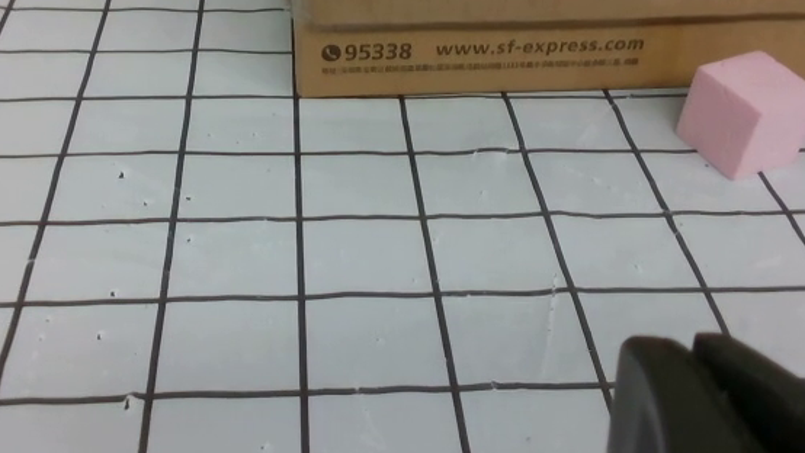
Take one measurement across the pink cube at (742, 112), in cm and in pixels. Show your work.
Actual span ≈ 5.2 cm
Edge pixels: (693, 78), (798, 150)
Span in pixels = √((798 - 693)² + (150 - 78)²) = 127 px
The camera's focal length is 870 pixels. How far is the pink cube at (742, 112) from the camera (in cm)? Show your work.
Distance = focal length · actual span / span in pixels = 870 · 5.2 / 127 = 35.6 cm
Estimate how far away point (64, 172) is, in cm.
35.5
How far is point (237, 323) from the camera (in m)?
0.30
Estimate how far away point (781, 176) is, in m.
0.37
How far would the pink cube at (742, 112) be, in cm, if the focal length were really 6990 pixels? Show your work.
Distance = focal length · actual span / span in pixels = 6990 · 5.2 / 127 = 286.2 cm
